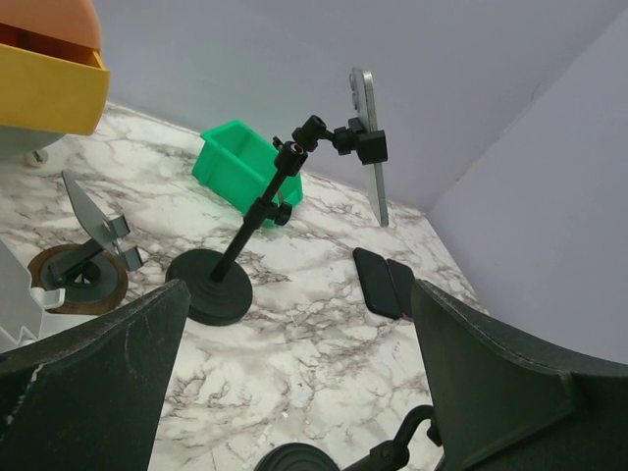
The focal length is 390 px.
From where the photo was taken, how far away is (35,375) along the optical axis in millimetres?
68

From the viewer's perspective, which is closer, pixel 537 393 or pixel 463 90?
pixel 537 393

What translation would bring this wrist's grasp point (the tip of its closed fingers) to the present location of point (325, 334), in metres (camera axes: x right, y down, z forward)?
(0.018, 0.116, 0.404)

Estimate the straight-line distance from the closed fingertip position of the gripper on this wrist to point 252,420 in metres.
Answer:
0.314

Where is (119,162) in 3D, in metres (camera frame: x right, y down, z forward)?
(-0.290, -0.114, 0.560)

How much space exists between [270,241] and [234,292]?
0.516 feet

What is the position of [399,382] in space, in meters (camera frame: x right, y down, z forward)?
(0.123, 0.211, 0.570)

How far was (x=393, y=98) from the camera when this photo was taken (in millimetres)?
815

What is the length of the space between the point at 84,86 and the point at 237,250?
22.6 cm

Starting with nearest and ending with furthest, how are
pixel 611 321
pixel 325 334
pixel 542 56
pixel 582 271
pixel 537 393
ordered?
pixel 537 393
pixel 325 334
pixel 611 321
pixel 582 271
pixel 542 56

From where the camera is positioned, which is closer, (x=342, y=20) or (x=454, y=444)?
(x=454, y=444)

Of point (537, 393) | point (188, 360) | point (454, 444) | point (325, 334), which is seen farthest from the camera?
point (325, 334)

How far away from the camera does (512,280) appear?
904 millimetres

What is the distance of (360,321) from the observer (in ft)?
2.026

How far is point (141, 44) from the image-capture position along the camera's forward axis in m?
0.606

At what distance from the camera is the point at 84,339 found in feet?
0.290

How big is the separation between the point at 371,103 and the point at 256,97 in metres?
0.464

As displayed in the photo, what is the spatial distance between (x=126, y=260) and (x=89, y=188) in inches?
6.94

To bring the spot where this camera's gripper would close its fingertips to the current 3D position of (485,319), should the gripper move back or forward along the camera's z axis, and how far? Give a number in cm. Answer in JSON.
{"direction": "back", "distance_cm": 4.7}

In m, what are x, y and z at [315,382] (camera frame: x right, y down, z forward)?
(-0.002, 0.179, 0.484)

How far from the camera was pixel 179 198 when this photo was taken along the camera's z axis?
57.9cm

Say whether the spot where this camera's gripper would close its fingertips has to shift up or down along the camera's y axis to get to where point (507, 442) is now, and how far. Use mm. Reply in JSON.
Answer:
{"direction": "down", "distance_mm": 22}

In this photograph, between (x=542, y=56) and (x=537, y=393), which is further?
(x=542, y=56)

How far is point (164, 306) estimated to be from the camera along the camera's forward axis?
4.92 inches

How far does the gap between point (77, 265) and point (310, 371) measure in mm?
294

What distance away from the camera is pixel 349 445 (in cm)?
44.9

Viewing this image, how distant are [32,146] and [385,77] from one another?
2.010 feet
